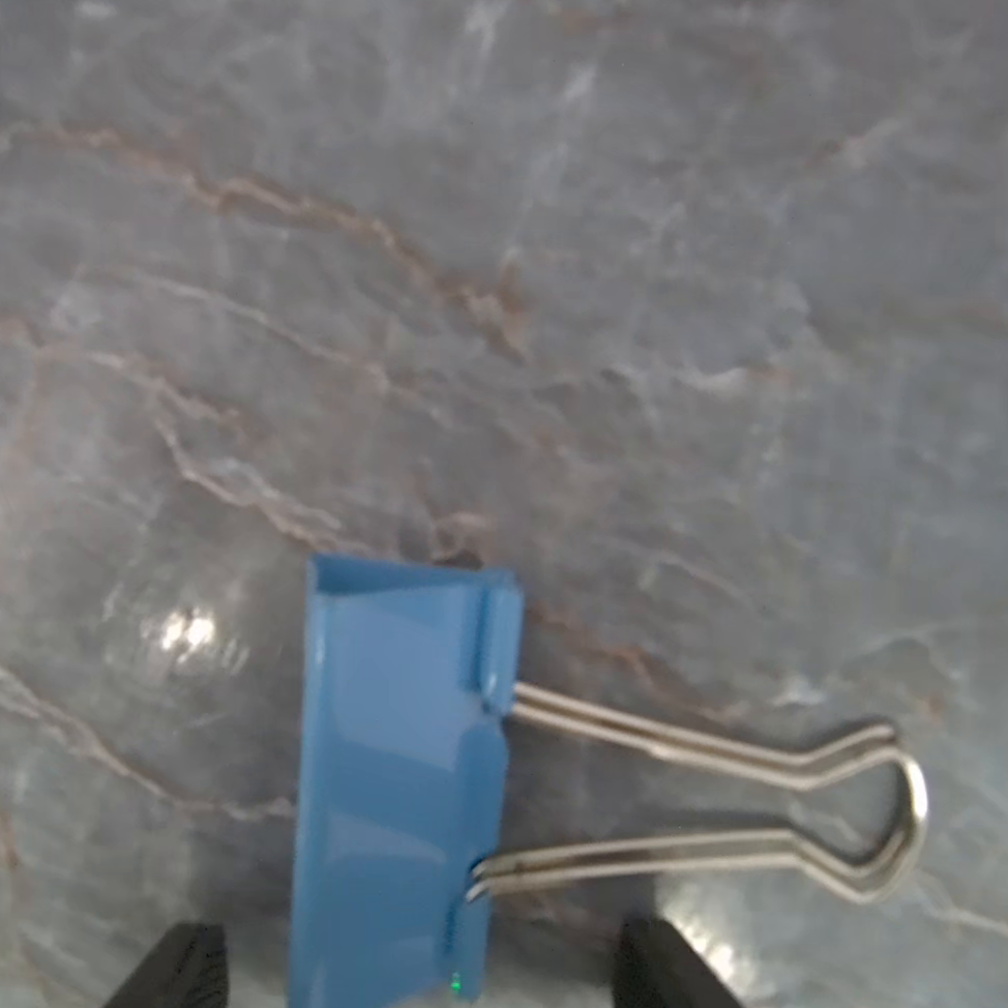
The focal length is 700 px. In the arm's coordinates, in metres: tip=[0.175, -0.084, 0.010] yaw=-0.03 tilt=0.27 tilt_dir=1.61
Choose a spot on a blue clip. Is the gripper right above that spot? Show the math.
Blue clip: pixel (395, 791)
Spot straight below the gripper: (405, 957)
Gap right in the image ≈ -0.001 m
Gap up in the image ≈ 0.028 m
Image right, in the arm's axes = (cos(yaw), sin(yaw)) = (cos(-0.03), sin(-0.03)) = (1.000, -0.030)
Image up, in the arm's axes = (-sin(yaw), cos(yaw)) = (0.030, 1.000)
Move = gap right * image right + gap up * image up = -0.001 * (1.000, -0.030) + 0.028 * (0.030, 1.000) = (0.000, 0.028) m
Goal = tip + move = (0.175, -0.084) + (0.000, 0.028) = (0.175, -0.056) m
Length of the move = sqrt(0.000^2 + 0.028^2) = 0.028 m
Lined up (within 0.02 m)? 0.028 >= 0.02, so no
